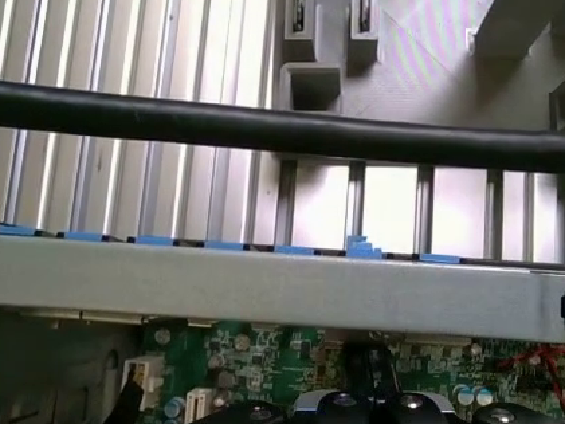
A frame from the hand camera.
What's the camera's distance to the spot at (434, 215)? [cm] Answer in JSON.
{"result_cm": 29.2}
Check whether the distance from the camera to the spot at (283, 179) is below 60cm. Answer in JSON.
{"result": true}
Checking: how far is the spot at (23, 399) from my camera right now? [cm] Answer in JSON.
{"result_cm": 19.1}
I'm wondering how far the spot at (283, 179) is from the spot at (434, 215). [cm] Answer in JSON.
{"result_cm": 8.8}
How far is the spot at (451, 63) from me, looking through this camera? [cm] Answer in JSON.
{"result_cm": 29.9}
